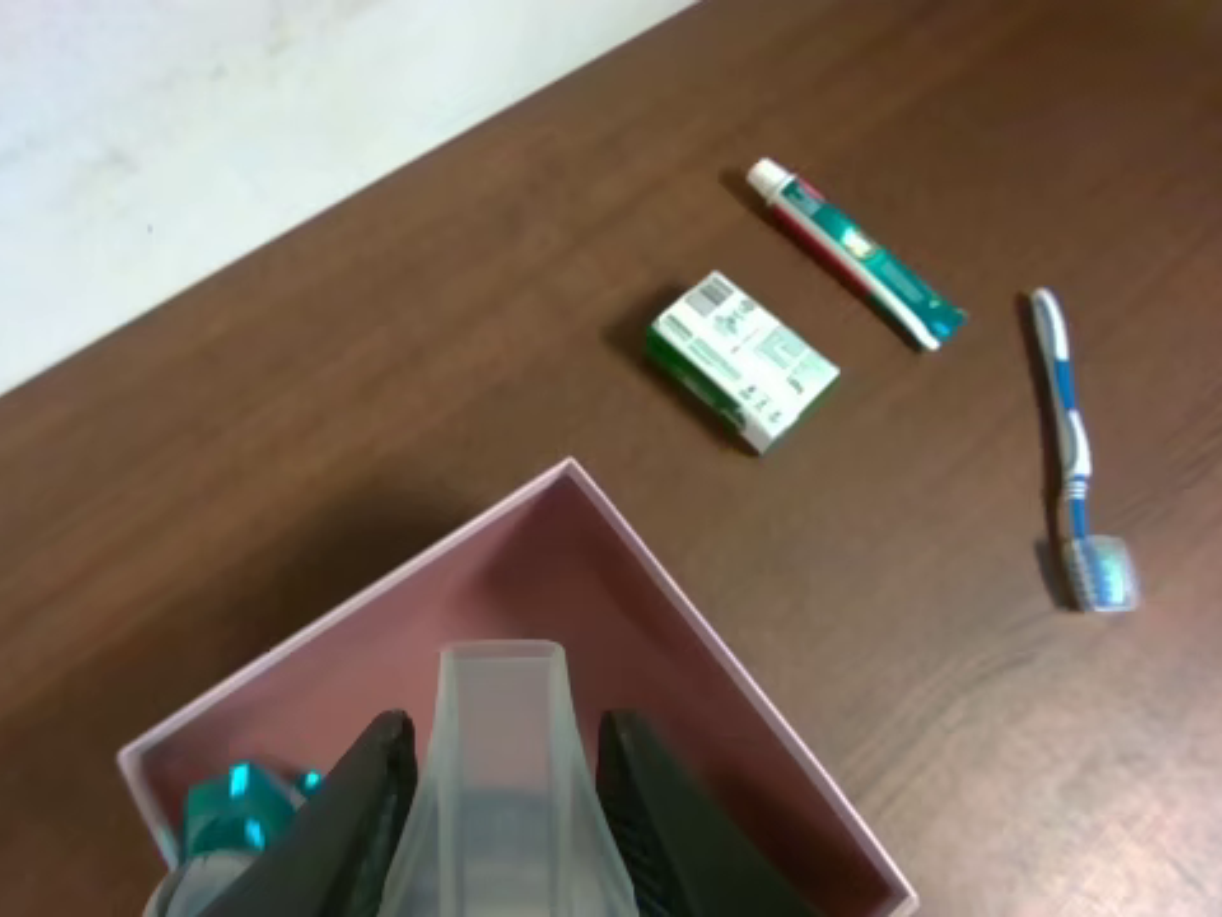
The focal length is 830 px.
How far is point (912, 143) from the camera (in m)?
0.523
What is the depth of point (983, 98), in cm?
54.2
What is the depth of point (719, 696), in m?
0.321
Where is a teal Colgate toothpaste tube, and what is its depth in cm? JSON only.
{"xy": [866, 266], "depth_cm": 46.2}
